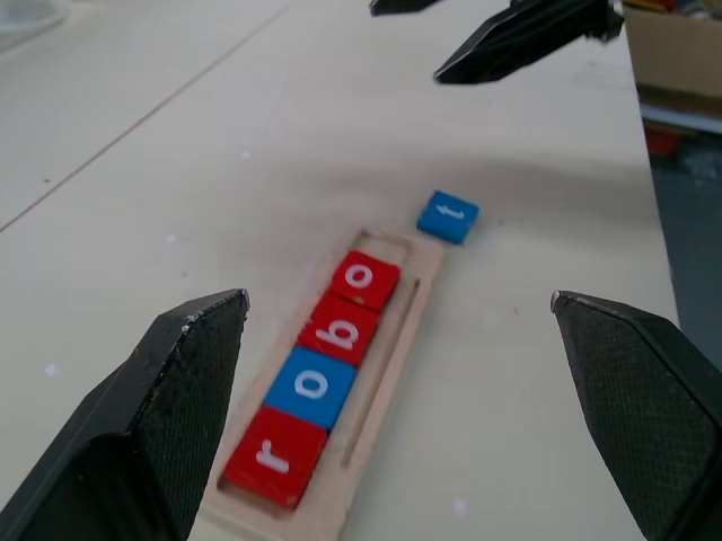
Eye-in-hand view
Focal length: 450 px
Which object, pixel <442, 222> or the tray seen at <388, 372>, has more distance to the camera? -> pixel <442, 222>
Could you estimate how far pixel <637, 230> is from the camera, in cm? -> 27.7 cm
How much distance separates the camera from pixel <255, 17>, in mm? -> 488 mm
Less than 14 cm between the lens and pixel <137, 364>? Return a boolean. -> true
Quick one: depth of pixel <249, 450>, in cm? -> 16.9 cm
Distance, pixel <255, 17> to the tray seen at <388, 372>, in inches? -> 18.0 in
